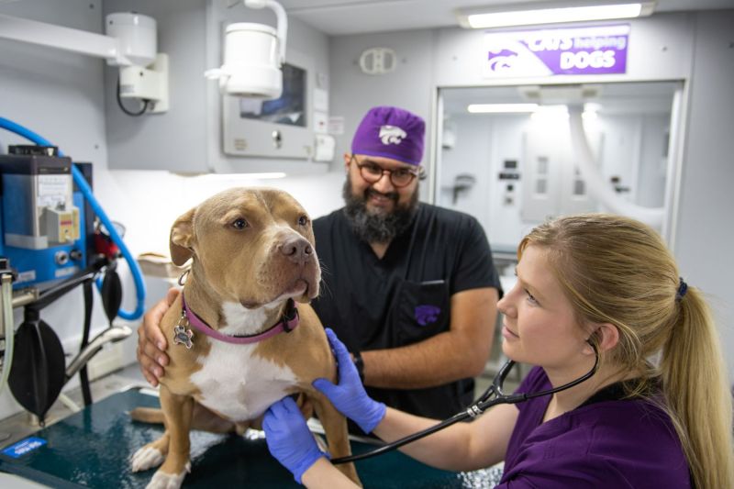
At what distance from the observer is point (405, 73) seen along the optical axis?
8.35ft

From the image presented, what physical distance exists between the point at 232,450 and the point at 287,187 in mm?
1637

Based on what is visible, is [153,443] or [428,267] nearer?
[153,443]

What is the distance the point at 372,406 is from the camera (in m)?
1.22

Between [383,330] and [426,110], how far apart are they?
1.24 metres

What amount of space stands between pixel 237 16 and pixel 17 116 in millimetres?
750

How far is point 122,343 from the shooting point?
208cm

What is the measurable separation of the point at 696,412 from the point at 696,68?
174 cm

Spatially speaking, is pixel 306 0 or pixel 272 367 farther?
pixel 306 0

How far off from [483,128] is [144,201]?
519 centimetres

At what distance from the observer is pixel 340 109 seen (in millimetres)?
2695

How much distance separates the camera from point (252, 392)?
3.61ft

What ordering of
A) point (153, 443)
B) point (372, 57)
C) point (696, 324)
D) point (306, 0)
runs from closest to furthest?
point (696, 324), point (153, 443), point (306, 0), point (372, 57)

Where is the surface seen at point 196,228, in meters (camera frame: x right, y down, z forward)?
(-0.30, -0.03, 1.00)

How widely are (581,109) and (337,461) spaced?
208cm

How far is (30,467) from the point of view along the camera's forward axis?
1.20 meters

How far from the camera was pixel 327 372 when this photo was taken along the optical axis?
113cm

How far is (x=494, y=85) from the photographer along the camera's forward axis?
2395 millimetres

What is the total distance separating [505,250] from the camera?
4.09m

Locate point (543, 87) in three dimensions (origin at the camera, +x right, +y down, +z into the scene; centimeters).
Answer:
(78, -70, 249)

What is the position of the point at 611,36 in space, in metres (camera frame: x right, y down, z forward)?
(0.96, -0.82, 2.21)

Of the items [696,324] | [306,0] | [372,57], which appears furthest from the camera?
[372,57]

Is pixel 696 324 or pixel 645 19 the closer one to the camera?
pixel 696 324
